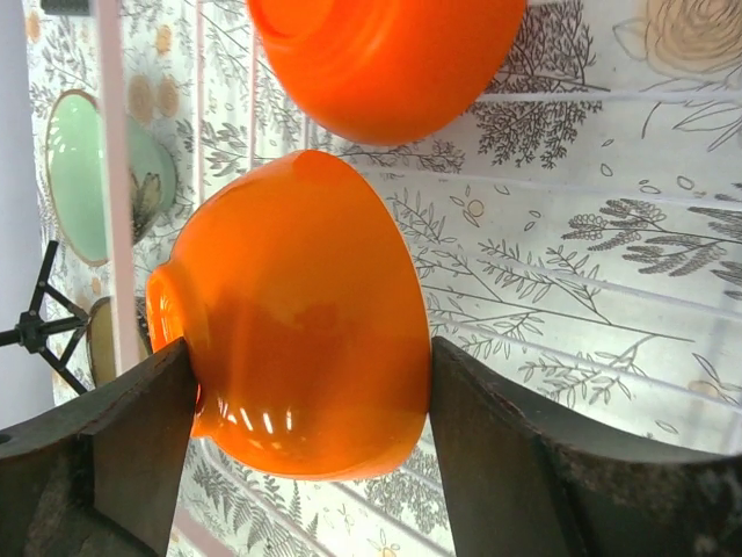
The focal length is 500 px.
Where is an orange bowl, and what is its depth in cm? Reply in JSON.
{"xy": [283, 287], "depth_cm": 12.4}
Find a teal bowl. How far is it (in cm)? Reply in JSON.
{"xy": [75, 151], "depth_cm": 38.2}
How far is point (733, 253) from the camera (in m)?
0.16
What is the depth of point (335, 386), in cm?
12.4
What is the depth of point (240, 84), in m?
0.31
